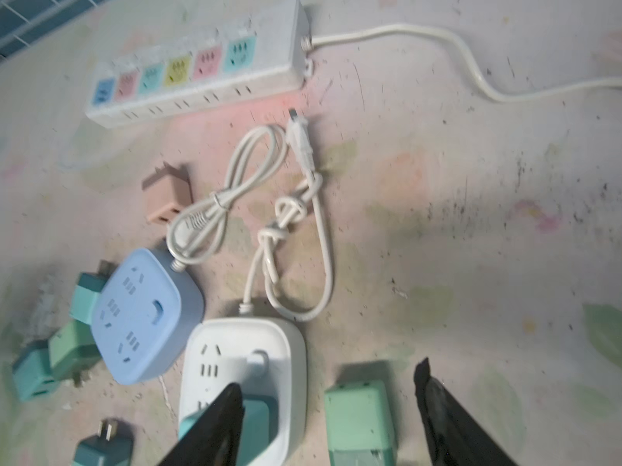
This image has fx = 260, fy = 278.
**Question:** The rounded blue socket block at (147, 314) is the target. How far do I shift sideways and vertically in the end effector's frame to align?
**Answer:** To center the rounded blue socket block at (147, 314) on the tool axis, the gripper moves 16.8 cm left and 7.8 cm down.

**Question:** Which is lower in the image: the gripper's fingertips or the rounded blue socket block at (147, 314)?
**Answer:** The gripper's fingertips are lower in the image.

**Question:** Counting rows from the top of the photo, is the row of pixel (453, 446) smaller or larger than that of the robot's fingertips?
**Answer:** The row number is larger for pixel (453, 446).

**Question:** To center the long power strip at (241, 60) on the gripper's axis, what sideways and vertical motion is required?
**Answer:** The in-plane displacement from the gripper axis to the long power strip at (241, 60) amounts to 9.1 cm left and 12.3 cm up.

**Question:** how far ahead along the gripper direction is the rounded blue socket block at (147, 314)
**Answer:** 12.6 cm ahead.

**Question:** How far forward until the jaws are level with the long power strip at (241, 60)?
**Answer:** Roughly 25.8 cm ahead of the tips.

